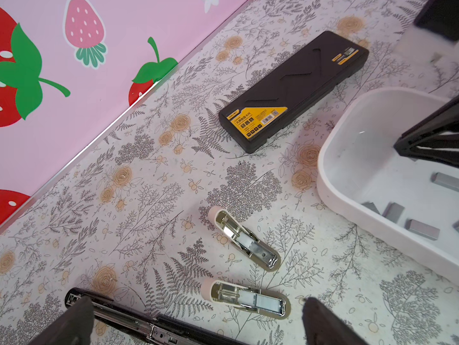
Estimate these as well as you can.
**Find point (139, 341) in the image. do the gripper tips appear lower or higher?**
Higher.

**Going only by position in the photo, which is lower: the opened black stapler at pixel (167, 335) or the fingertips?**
The opened black stapler at pixel (167, 335).

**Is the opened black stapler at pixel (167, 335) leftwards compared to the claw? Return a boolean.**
True

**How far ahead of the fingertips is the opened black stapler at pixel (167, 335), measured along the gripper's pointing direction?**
Approximately 0.095 m.

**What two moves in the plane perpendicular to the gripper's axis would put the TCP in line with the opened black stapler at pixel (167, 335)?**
Left: 0.037 m / down: 0.179 m.

